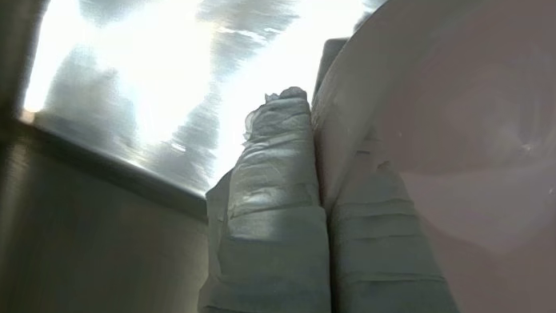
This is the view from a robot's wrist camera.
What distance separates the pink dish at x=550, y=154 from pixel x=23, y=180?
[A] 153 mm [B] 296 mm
[B]
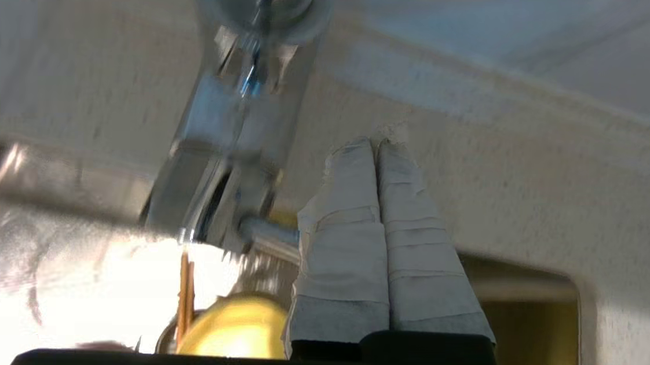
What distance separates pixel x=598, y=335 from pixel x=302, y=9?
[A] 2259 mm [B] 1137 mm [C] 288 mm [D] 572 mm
[C]
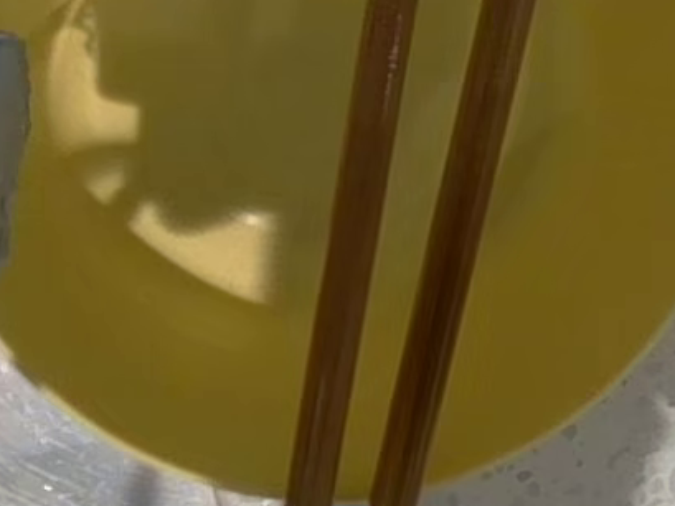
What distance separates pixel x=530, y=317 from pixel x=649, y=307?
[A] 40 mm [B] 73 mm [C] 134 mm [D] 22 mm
[D]
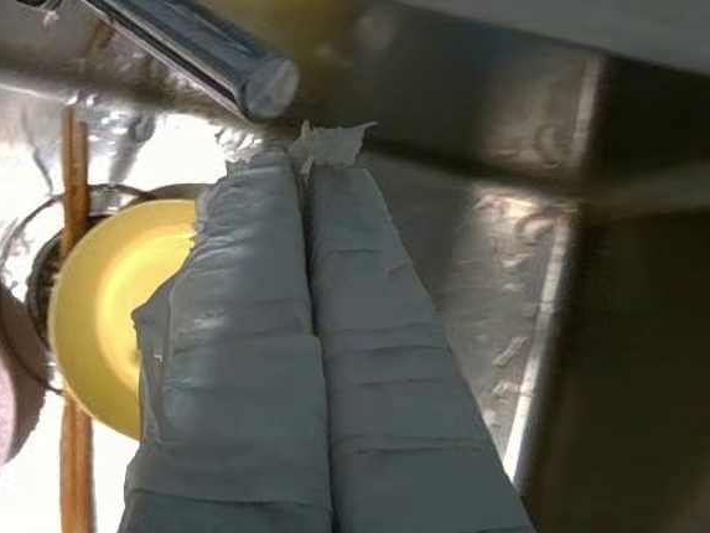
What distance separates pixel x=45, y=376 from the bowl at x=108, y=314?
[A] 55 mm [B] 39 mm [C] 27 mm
[A]
